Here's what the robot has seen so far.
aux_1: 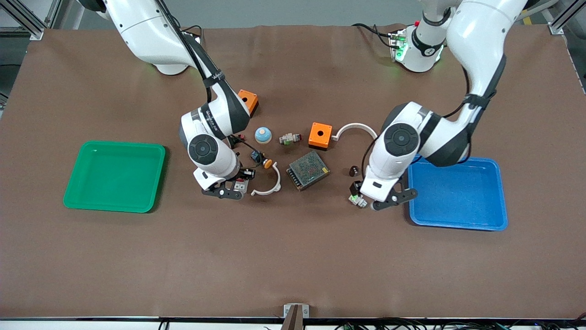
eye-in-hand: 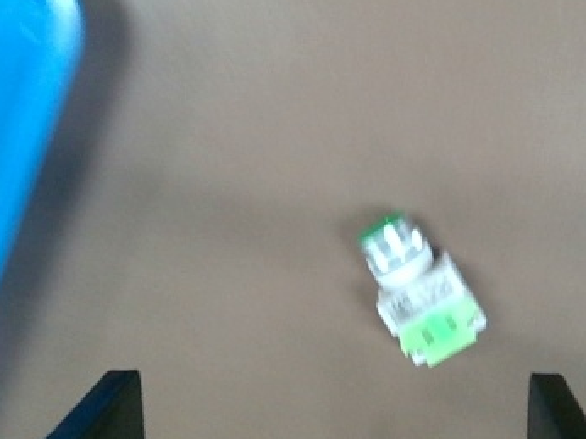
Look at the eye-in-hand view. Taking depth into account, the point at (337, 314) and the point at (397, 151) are 8.2 centimeters apart.
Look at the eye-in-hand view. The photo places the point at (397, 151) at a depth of 29.7 centimeters.
